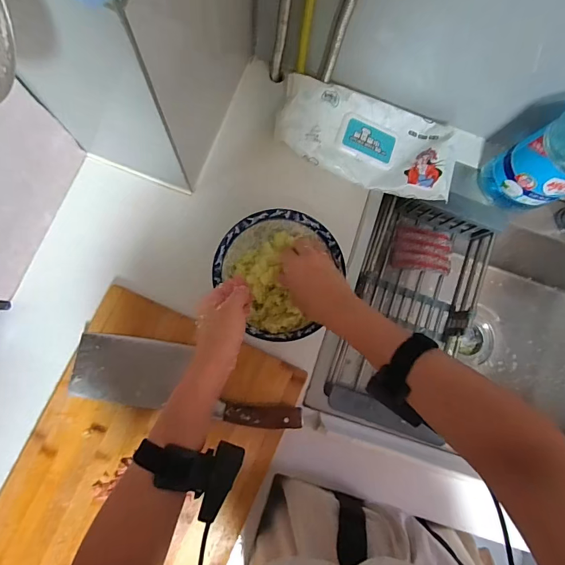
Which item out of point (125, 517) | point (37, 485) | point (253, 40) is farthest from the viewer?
point (253, 40)

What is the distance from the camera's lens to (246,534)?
1.787 feet

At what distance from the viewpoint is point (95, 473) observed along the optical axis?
20.86 inches

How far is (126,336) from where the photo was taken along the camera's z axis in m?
0.534

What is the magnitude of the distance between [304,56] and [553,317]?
72.6cm

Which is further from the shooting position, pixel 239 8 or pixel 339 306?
pixel 239 8

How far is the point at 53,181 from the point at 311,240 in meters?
0.362

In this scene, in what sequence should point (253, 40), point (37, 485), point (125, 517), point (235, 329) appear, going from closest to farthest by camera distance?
point (125, 517)
point (235, 329)
point (37, 485)
point (253, 40)

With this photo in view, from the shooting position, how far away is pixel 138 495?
324 mm

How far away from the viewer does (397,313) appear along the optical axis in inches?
26.87

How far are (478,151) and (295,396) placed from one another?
1.616ft

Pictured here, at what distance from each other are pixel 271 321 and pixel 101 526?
0.951 ft

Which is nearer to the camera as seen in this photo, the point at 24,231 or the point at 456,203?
the point at 24,231

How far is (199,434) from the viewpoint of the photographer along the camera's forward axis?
39.0 cm

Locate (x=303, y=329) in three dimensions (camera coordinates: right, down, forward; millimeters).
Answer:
(29, 65, 528)

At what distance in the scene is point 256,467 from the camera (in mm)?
520

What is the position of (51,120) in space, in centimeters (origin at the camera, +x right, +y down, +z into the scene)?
(-28.3, -19.8, 46.8)

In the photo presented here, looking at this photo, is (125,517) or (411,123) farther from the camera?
(411,123)

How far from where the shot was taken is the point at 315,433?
56.3 centimetres

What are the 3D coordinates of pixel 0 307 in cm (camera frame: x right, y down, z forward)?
(-38.4, 3.5, 52.5)

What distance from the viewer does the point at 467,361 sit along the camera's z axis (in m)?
0.797

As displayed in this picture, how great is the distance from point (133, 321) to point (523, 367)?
0.776 m

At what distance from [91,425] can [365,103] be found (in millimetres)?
606
